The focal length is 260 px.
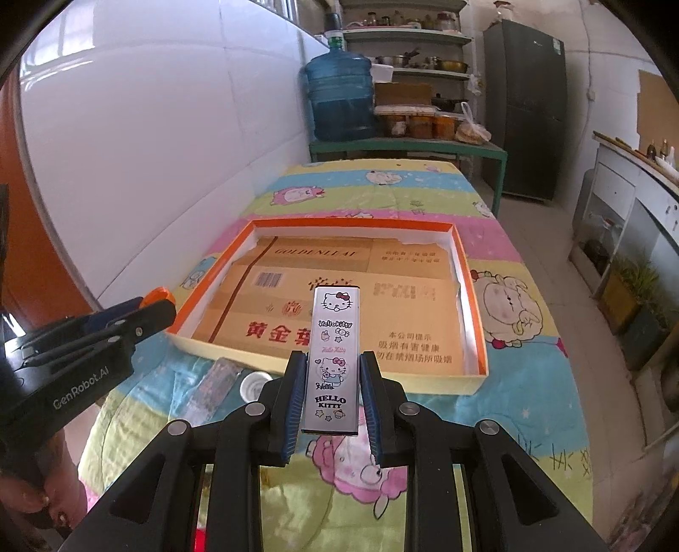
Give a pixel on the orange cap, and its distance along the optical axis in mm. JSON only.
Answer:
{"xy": [158, 293], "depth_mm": 157}

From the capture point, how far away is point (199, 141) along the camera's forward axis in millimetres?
360

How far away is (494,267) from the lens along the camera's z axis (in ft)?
0.976

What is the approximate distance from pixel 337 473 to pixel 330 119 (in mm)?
1109

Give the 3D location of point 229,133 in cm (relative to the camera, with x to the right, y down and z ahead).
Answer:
(-21.7, -32.5, 43.8)

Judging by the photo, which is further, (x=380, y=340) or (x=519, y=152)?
(x=519, y=152)

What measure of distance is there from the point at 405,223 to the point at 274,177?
0.473 meters

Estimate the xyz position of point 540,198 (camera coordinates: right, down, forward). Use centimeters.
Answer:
(170.0, -76.2, 156.8)

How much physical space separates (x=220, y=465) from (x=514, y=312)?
296 mm

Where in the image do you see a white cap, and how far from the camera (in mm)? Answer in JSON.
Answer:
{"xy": [255, 384], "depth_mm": 206}

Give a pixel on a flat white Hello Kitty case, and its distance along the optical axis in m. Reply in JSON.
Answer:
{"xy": [333, 357], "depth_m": 0.120}

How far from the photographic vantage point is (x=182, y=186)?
0.344 meters

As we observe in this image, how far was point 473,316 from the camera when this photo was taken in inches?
8.49

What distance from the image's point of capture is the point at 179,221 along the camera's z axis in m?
0.348

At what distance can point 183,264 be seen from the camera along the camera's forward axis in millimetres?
367

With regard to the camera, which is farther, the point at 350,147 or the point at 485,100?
the point at 485,100

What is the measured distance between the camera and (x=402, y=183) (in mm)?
531

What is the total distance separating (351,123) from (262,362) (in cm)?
100.4

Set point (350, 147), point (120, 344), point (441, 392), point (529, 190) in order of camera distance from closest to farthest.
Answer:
1. point (120, 344)
2. point (441, 392)
3. point (350, 147)
4. point (529, 190)

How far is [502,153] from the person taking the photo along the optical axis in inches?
30.54
